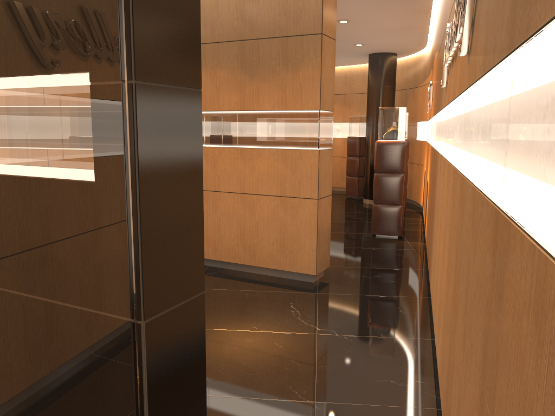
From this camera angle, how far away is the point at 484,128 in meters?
1.65

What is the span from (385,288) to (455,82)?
264cm

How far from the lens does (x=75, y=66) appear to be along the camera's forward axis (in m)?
1.41

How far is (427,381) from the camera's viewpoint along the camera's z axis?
321cm

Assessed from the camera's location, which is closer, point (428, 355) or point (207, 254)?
point (428, 355)

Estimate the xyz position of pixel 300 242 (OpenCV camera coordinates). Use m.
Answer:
(0.25, 0.38, 5.21)

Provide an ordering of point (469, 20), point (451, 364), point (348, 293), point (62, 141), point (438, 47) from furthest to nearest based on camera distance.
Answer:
point (438, 47)
point (348, 293)
point (451, 364)
point (469, 20)
point (62, 141)

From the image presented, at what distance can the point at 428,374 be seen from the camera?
330 cm

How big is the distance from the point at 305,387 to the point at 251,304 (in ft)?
5.08

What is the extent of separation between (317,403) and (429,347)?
4.00ft

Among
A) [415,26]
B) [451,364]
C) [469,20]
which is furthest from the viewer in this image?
[415,26]

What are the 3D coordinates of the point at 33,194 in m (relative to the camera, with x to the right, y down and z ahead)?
(-0.65, -0.04, 1.28)

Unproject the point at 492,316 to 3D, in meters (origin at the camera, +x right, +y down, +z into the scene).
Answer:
(0.57, 0.29, 1.28)

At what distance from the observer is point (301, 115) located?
500cm

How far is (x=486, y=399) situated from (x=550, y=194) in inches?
28.4

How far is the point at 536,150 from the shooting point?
0.93m

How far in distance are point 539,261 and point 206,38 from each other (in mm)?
5101

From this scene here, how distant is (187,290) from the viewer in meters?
2.03

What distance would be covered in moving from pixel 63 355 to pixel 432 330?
3.30 m

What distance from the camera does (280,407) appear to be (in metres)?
2.89

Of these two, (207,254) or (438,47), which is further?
(438,47)

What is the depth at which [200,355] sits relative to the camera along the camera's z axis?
2.16 m

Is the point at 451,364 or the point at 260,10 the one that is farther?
the point at 260,10
